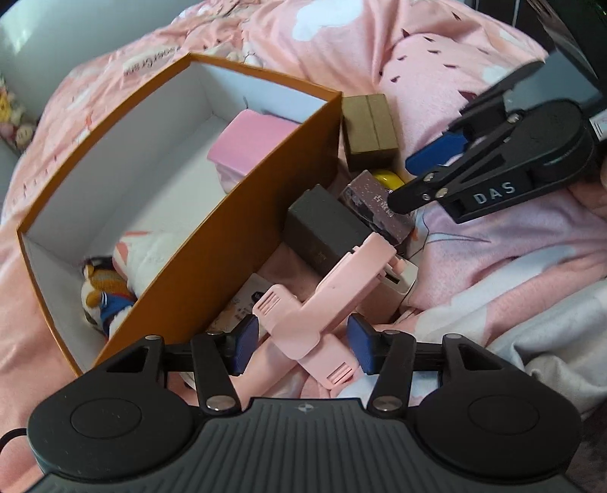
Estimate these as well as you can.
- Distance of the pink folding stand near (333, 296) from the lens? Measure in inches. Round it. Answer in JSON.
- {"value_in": 6}
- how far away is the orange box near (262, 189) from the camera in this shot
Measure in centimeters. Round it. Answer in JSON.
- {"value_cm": 20}
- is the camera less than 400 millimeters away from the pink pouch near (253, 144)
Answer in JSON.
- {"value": true}
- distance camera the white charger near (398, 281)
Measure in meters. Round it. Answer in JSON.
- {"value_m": 0.19}
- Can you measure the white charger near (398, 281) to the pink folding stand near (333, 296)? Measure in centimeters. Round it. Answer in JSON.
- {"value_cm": 6}
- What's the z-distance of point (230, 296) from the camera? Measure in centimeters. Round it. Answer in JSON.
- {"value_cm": 25}
